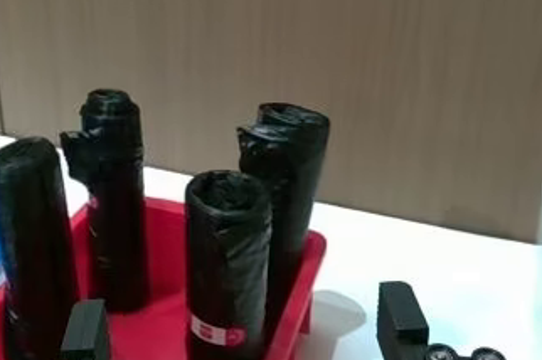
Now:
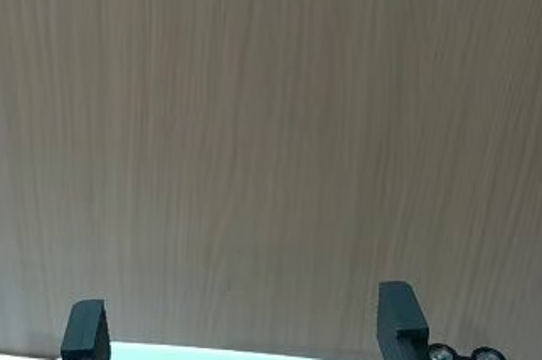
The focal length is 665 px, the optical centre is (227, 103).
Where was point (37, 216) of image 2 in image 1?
[486, 96]
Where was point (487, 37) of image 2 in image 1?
out of view
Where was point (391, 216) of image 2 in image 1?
out of view
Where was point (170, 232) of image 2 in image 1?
out of view
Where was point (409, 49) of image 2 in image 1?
out of view
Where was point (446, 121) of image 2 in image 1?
out of view
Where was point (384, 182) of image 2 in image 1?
out of view
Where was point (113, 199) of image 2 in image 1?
out of view
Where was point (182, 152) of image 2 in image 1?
out of view
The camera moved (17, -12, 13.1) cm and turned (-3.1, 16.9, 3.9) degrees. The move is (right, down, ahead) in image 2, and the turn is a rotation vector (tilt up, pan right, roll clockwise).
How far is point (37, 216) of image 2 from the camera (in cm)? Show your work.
Same point in image 1: (486, 96)
Lens distortion: small
Corrected for the turn = (486, 96) rotated by (3.1, -16.9, -3.9) degrees = (276, 51)
Shift in x = 276 − 37 = 239 px
Pixels from centre = 276 − 227 = 49 px
Depth = (focal length × move right − pixels from centre × move ahead) / shift = (665 × 17 − 49 × 13.1) / 239 = (11305 − 641.9) / 239 = 10663.1 / 239 = 44.6 cm
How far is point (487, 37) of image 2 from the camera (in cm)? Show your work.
Same point in image 1: out of view, so can't triangulate
Depth by eye ≈ 35.9 cm
